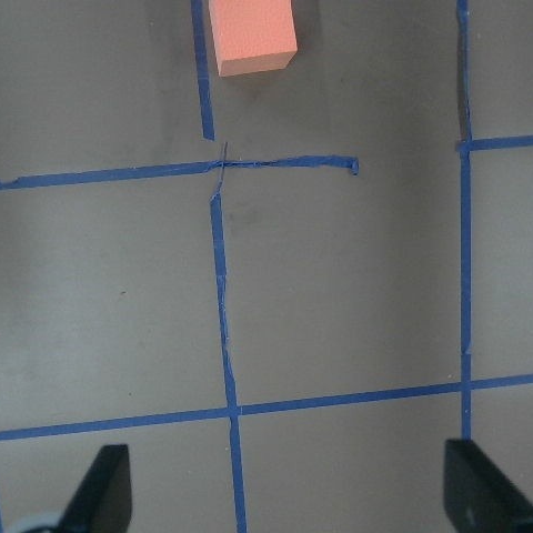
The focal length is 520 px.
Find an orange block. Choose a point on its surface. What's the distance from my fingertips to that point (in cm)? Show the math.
Where the fingertips would meet: pixel (283, 454), depth: about 16.0 cm
Orange block: pixel (254, 30), depth: about 39.6 cm
Ahead = object depth - fingertip depth = 39.6 - 16.0 = 23.6 cm
Right of the fingertips: about -0.4 cm
Down from the fingertips: about -24.1 cm
Total distance = sqrt(ahead^2 + right^2 + down^2) = sqrt(23.6^2 + (-0.4)^2 + (-24.1)^2) = 33.7 cm
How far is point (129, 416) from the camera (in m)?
0.505
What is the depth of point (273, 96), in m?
0.465
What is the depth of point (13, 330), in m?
0.483
